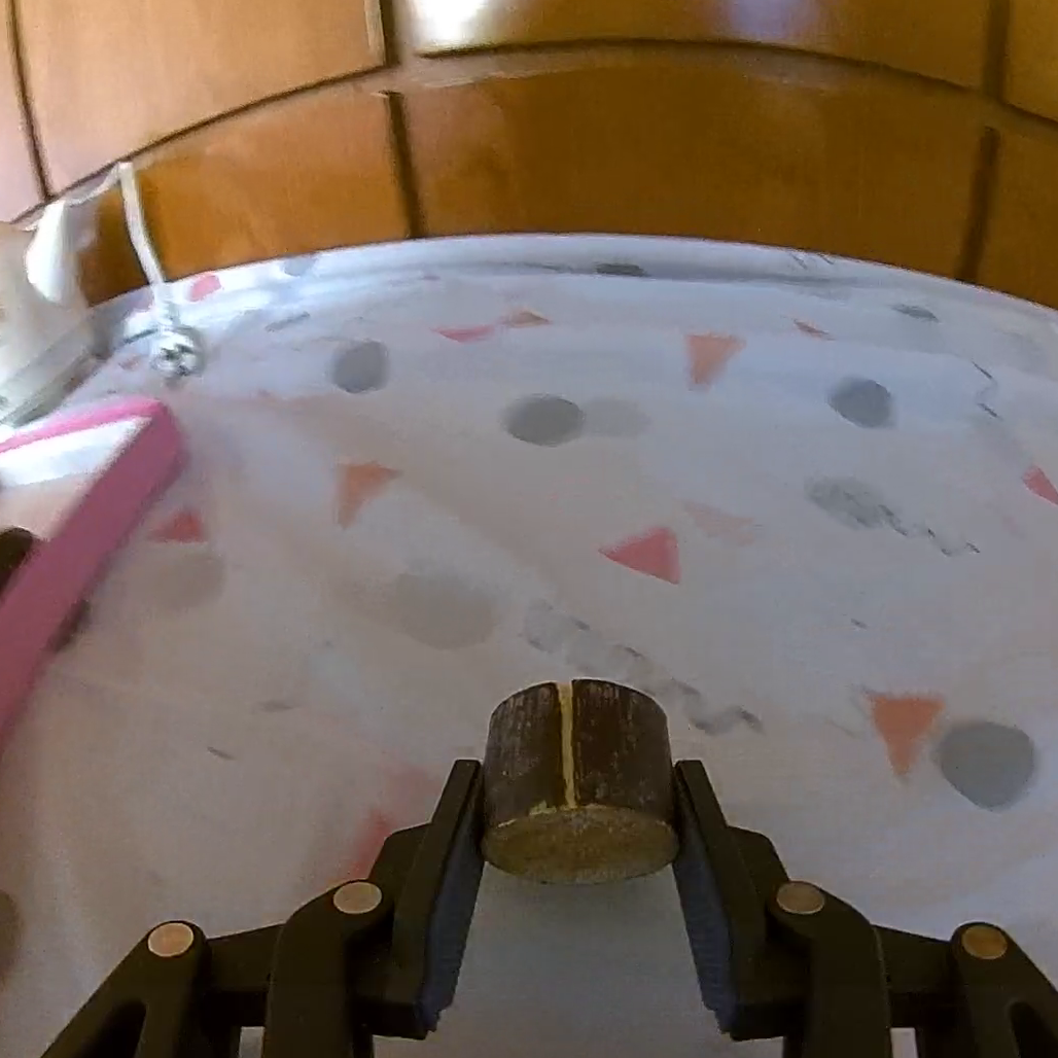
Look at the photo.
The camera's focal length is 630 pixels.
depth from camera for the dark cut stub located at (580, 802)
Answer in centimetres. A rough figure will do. Around 9 cm.
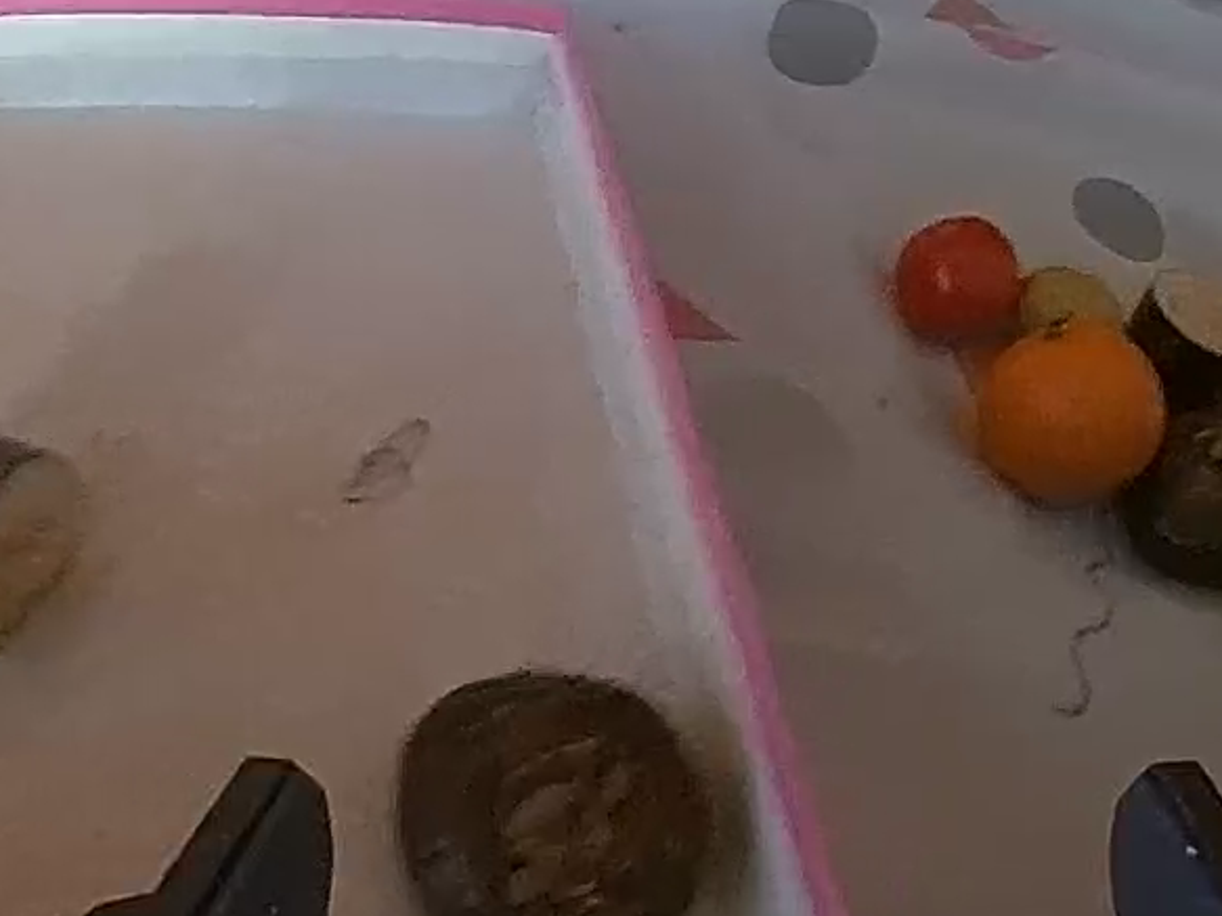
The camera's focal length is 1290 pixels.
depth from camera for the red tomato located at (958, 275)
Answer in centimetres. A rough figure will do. Around 28 cm.
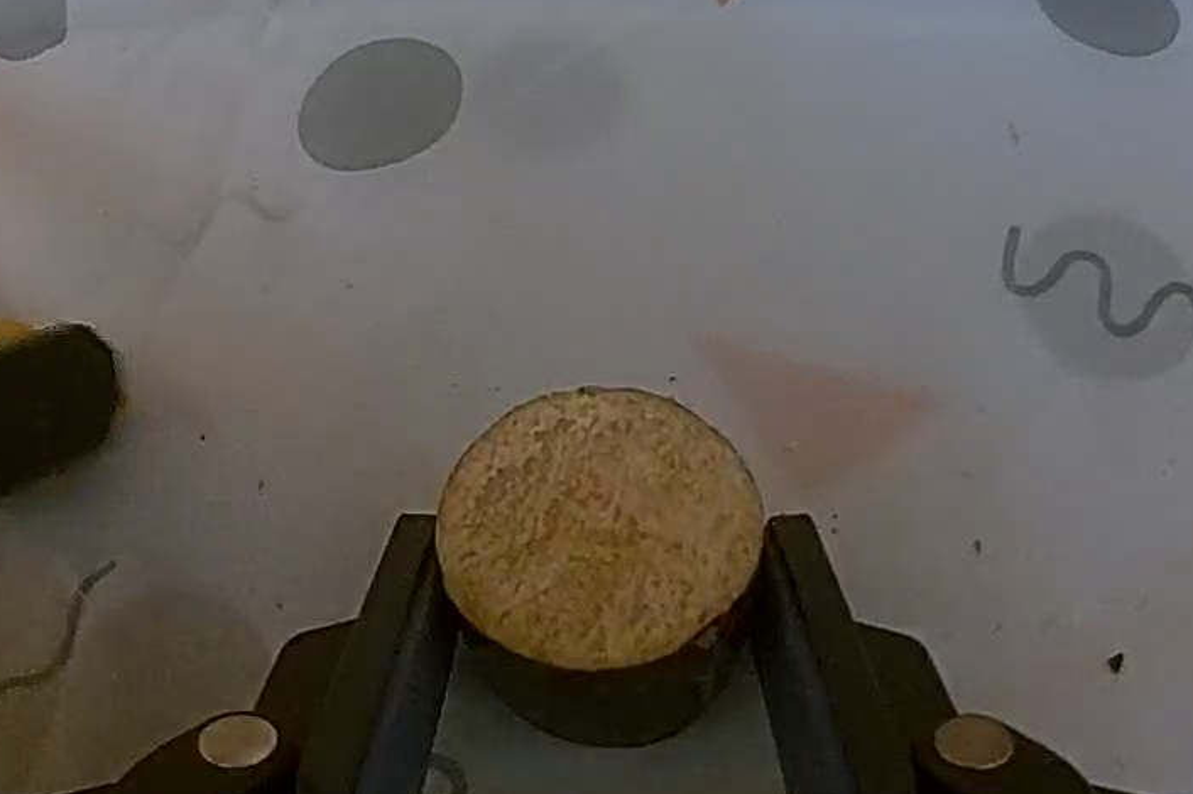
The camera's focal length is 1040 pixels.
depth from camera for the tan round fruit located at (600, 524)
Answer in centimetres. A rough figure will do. Around 10 cm.
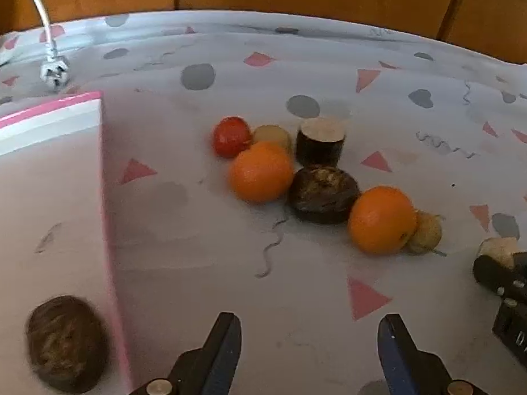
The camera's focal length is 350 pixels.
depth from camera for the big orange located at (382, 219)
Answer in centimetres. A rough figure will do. Around 19 cm.
